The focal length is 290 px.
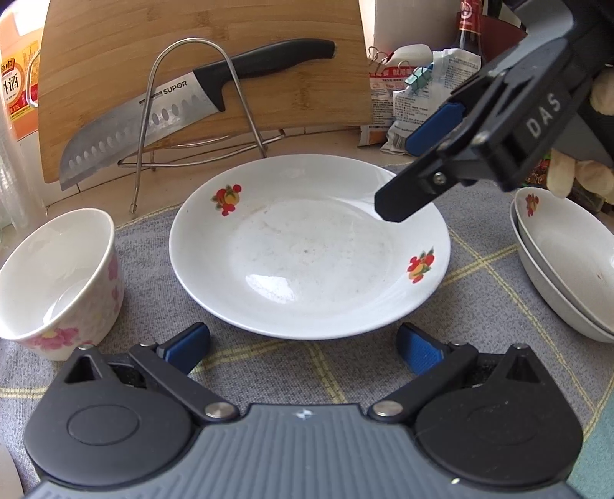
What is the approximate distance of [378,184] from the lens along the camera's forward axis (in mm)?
226

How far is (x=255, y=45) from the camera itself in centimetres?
21.3

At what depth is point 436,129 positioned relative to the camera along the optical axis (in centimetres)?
18.2

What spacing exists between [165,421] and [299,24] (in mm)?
314

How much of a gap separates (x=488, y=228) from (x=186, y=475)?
277mm

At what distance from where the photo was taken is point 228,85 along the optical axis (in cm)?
21.6

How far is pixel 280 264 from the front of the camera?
7.34 inches

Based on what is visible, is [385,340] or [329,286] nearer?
[385,340]

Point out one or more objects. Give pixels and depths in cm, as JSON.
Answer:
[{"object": "white plate", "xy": [307, 246], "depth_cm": 19.9}]

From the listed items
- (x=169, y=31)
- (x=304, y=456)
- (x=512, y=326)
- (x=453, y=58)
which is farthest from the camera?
(x=453, y=58)

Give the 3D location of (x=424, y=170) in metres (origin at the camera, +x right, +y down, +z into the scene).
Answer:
(0.049, -0.036, 0.106)

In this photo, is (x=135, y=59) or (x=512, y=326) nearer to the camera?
(x=512, y=326)

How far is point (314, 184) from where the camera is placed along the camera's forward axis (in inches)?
9.48

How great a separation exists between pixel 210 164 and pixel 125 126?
118mm

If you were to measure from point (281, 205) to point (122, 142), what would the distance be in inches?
6.44

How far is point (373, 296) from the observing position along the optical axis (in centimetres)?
16.2

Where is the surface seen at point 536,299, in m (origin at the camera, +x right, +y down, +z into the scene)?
(0.176, 0.032, 0.162)

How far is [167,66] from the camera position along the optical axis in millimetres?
194
